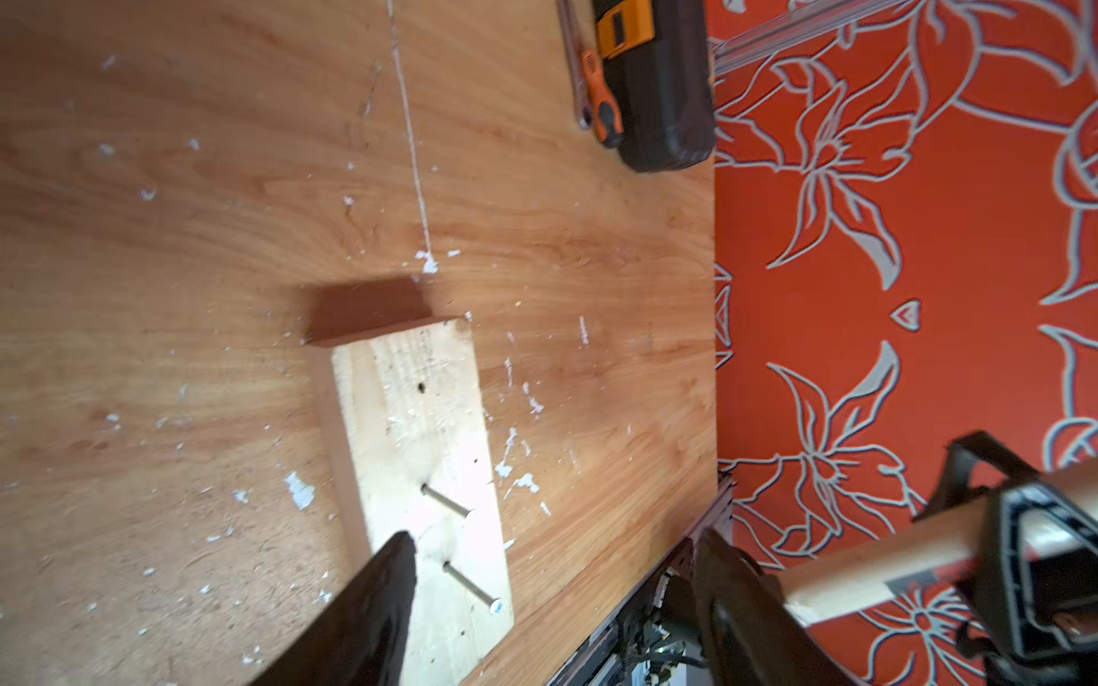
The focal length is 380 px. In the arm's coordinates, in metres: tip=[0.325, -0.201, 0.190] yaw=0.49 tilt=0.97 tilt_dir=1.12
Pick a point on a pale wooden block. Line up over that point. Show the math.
Pale wooden block: at (398, 384)
Where the gripper would land: (311, 441)
Gap right in the image ≈ 0.027 m
Gap up in the image ≈ 0.029 m
Image right, in the arm's axes = (cos(yaw), sin(yaw)) = (cos(0.49), sin(0.49)) = (0.882, 0.471)
Image up, in the arm's axes = (-sin(yaw), cos(yaw)) = (-0.471, 0.882)
Move = gap right · image right + gap up · image up = 0.027 · (0.882, 0.471) + 0.029 · (-0.471, 0.882) = (0.010, 0.038) m
Goal = tip + move = (0.325, -0.201) + (0.010, 0.038) = (0.335, -0.163) m
Distance to move = √(0.010² + 0.038²) = 0.039 m
Lined up before the move (within 0.02 m)? 0.039 ≥ 0.02, so no
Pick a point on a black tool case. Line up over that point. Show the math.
Black tool case: at (657, 77)
Where the gripper would land: (311, 441)
Gap right in the image ≈ 0.273 m
Gap up in the image ≈ 0.294 m
Image right, in the arm's axes = (cos(yaw), sin(yaw)) = (cos(0.49), sin(0.49)) = (0.882, 0.471)
Image up, in the arm's axes = (-sin(yaw), cos(yaw)) = (-0.471, 0.882)
Move = gap right · image right + gap up · image up = 0.273 · (0.882, 0.471) + 0.294 · (-0.471, 0.882) = (0.102, 0.388) m
Goal = tip + move = (0.325, -0.201) + (0.102, 0.388) = (0.427, 0.187) m
Distance to move = √(0.102² + 0.388²) = 0.401 m
Lined up before the move (within 0.02 m)? 0.401 ≥ 0.02, so no
